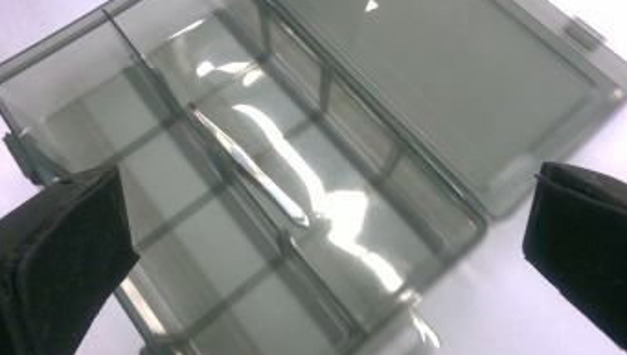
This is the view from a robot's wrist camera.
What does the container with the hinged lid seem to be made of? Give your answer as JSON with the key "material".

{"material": "clear grey-tinted plastic"}

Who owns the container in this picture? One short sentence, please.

I can't tell from the photo who owns it.

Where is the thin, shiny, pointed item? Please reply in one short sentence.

It is lying inside the open, see-through container, near a divider.

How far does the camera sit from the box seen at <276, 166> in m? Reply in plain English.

The depth of the box seen at <276, 166> is 0.209m.

